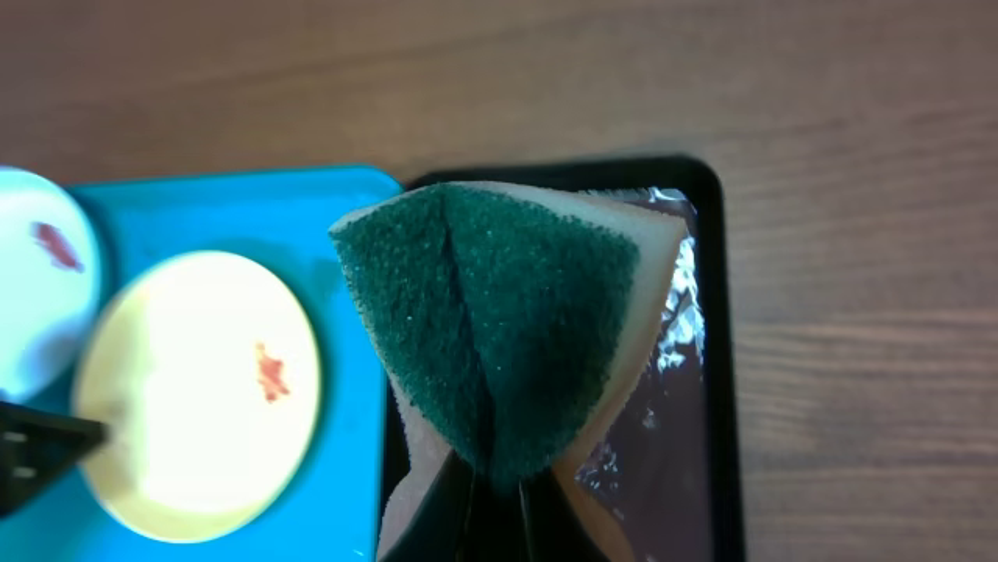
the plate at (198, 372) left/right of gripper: Left
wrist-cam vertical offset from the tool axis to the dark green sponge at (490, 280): Up 1.4 inches
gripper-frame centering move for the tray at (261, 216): Left 6.9 inches, then down 1.6 inches
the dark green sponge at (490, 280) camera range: 3.3 inches
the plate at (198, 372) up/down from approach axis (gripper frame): Down 5.4 inches
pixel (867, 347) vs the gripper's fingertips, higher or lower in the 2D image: Higher
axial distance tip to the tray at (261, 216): 11.3 inches
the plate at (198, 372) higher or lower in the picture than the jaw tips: Higher
